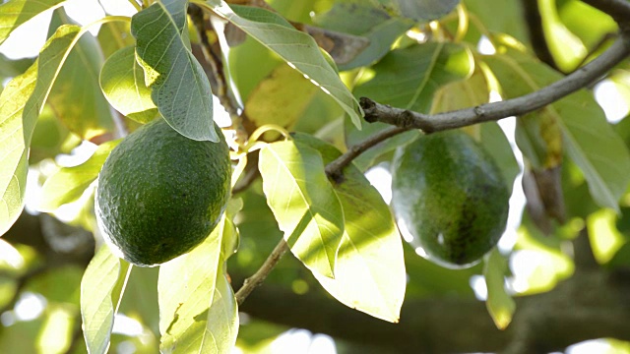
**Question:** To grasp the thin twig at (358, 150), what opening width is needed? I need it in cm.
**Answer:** 0.7

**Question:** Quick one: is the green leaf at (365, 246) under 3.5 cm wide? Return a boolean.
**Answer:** False

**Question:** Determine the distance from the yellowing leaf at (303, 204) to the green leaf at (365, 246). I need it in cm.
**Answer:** 6.6

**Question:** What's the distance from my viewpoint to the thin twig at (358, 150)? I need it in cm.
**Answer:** 82.6

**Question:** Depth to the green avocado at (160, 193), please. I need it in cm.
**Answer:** 74.5

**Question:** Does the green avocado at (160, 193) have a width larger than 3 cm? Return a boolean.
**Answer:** True

